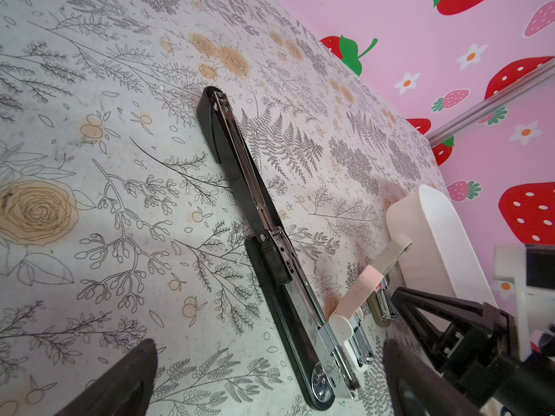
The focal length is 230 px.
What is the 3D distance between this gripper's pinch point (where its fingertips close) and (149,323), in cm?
9.9

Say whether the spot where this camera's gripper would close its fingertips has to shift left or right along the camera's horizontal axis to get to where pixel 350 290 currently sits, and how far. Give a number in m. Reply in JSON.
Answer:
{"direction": "right", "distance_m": 0.069}

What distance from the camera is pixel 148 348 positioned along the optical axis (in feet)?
0.277

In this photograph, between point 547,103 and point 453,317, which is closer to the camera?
point 453,317

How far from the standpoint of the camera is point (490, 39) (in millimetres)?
597

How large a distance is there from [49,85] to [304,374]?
0.283m

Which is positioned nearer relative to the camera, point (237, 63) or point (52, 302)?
point (52, 302)

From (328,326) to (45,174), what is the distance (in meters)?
0.226

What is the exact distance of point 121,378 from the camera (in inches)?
2.73

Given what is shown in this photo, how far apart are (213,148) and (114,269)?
131mm

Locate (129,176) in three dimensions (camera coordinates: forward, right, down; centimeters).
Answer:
(17.5, -11.2, -2.2)

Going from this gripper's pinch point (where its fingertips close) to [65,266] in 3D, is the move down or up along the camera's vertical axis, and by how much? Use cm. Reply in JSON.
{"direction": "up", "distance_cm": 2.3}

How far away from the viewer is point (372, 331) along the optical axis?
276mm

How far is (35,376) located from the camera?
0.361 ft

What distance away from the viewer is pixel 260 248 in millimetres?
209

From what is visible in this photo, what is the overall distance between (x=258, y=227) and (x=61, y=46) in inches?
7.95

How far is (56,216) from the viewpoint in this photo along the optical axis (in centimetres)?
14.0

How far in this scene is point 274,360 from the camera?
0.189 meters

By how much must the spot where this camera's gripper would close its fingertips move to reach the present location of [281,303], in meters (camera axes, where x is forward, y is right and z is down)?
(0.109, 0.006, 0.024)

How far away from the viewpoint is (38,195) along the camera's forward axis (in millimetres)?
138

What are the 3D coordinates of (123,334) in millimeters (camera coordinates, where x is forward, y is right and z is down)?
(137, -94, 72)

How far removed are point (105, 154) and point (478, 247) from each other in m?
0.896

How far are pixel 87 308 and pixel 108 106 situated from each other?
0.142 metres

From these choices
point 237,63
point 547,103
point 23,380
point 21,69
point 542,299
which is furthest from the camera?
point 547,103

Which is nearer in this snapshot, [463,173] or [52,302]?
[52,302]

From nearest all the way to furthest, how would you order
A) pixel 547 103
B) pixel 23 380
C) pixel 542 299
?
1. pixel 23 380
2. pixel 542 299
3. pixel 547 103

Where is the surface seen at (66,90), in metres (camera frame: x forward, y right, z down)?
(0.171, -0.155, -0.081)
